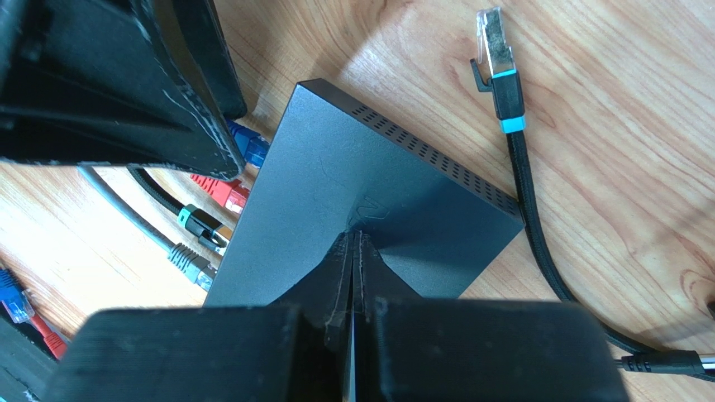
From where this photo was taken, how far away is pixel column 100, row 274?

Approximately 25 centimetres.

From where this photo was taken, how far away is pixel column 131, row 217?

Approximately 21 centimetres.

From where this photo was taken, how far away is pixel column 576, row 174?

Approximately 14 centimetres.

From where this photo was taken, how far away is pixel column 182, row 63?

Approximately 10 centimetres.

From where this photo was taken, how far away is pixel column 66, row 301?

Approximately 28 centimetres.

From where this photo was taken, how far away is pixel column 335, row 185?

Approximately 14 centimetres.

